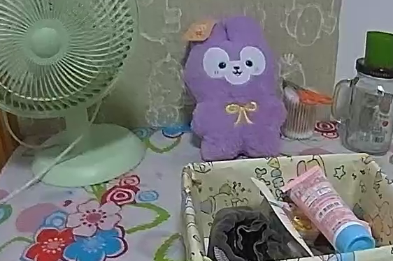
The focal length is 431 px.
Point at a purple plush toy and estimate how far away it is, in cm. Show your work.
Location: (235, 96)
Endpoints: (190, 94), (279, 82)
Span in pixels = sqrt((279 - 190)^2 + (94 - 82)^2) = 90 px
True span: about 13.4 cm
Depth = focal length * true span / span in pixels = 431 * 13.4 / 90 = 64.2 cm
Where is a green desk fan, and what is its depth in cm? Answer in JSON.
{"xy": [50, 54], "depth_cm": 42.2}
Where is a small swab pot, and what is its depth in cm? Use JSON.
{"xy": [300, 113], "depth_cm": 67.1}
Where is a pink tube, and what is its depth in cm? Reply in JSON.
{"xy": [325, 209], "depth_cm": 35.8}
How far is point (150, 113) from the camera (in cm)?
72.1
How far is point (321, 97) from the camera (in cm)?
63.8
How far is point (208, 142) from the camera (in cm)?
61.5
